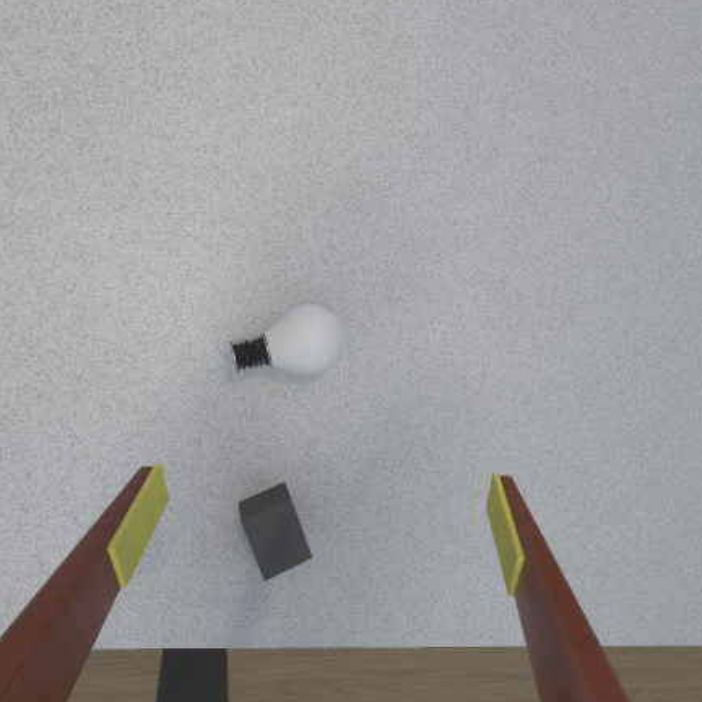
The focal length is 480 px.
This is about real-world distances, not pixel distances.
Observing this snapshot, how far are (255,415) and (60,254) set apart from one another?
18.1 cm

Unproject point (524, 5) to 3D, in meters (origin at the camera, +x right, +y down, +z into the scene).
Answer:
(0.156, -0.312, 0.407)

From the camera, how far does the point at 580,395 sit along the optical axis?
482 mm

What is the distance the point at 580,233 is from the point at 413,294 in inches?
7.46

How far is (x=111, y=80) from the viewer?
33.3 cm

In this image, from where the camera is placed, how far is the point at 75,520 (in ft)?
1.209

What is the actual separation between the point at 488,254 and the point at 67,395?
360mm

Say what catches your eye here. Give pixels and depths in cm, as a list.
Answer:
- bulb [294,343]: 34.4 cm
- block [273,532]: 37.7 cm

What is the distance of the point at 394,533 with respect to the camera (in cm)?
44.3

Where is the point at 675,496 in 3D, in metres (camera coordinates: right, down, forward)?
(0.375, 0.167, 0.538)

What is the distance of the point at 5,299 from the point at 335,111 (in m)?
0.276

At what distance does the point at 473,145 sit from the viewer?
41.2 centimetres

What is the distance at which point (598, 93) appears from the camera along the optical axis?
0.440m

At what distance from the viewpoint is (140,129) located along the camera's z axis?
1.123ft

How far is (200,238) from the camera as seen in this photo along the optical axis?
1.192ft
